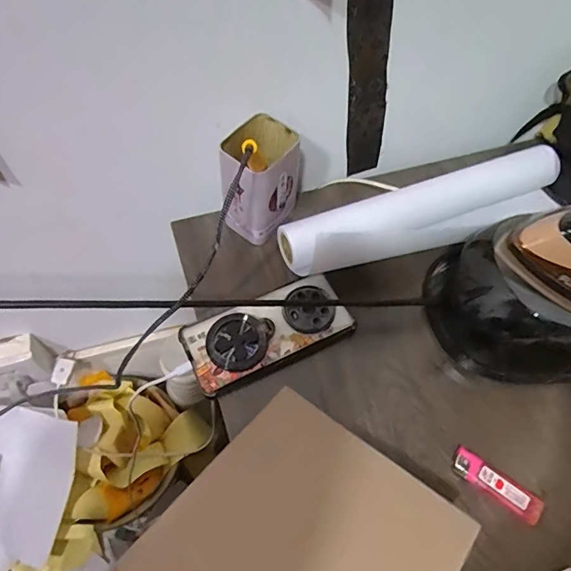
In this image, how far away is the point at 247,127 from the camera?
45.5cm

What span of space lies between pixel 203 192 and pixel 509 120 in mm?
409

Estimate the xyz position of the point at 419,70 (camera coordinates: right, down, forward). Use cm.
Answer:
(14.6, -23.4, 48.8)

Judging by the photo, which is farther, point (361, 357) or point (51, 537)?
point (51, 537)

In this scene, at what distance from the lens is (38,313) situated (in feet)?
2.11

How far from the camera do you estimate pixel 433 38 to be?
460 millimetres

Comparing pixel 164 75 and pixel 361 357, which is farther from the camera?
pixel 361 357

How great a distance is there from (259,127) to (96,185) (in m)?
0.18

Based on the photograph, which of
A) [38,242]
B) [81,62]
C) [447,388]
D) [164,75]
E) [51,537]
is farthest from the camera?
[51,537]

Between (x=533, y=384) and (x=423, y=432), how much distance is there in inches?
4.84

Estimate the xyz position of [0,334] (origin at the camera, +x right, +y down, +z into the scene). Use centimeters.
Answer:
(-42.1, 7.2, 66.9)

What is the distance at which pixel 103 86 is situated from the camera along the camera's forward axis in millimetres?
330

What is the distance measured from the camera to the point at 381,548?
1.019ft

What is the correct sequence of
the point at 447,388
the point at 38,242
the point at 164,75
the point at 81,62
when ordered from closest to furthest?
the point at 81,62
the point at 164,75
the point at 447,388
the point at 38,242

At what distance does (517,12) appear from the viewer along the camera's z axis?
46.9 cm

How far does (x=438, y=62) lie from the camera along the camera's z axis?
1.598 feet

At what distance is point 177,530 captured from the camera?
12.14 inches

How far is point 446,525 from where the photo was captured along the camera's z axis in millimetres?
317

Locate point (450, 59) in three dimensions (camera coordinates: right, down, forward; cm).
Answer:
(18.1, -24.8, 49.2)

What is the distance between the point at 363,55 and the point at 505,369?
0.34m

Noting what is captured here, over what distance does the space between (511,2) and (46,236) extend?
565 millimetres

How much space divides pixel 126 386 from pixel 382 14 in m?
0.71

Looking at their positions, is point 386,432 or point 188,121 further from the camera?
point 188,121
